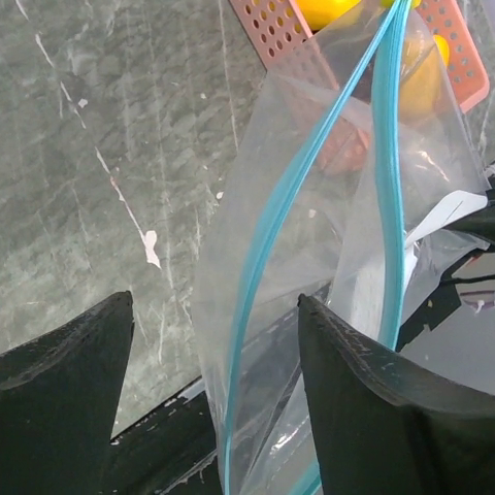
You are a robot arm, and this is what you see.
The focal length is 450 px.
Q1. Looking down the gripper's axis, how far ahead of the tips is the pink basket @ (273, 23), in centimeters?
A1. 33.5cm

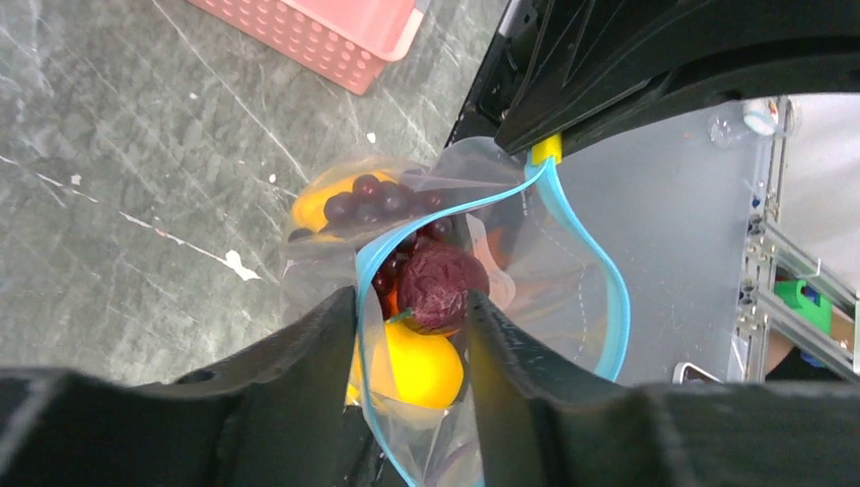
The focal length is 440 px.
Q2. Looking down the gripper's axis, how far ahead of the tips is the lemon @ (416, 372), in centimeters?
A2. 2.9cm

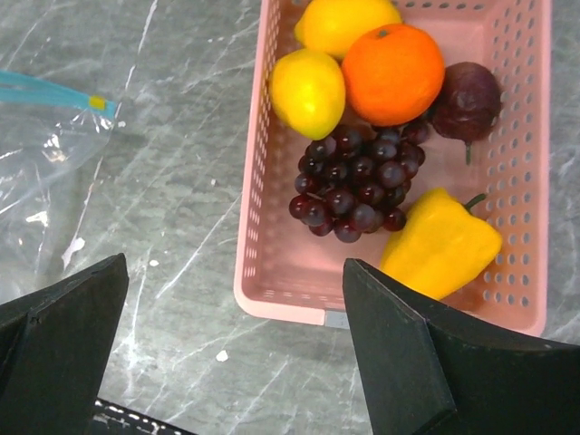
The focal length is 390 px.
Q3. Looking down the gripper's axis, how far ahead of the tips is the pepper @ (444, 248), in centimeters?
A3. 8.1cm

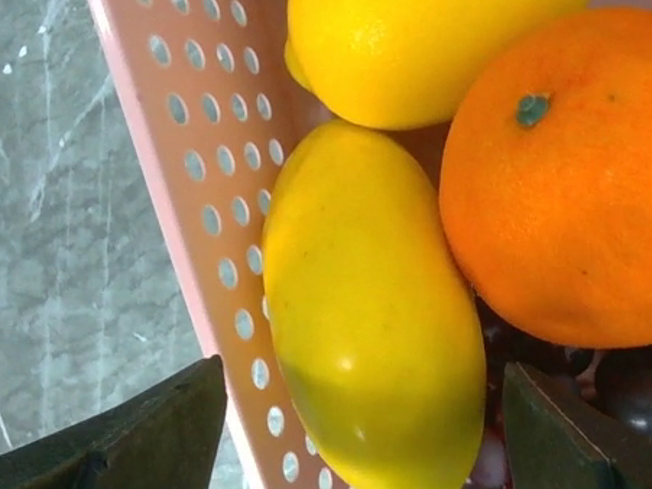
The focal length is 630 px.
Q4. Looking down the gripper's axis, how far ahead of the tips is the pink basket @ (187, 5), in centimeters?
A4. 9.0cm

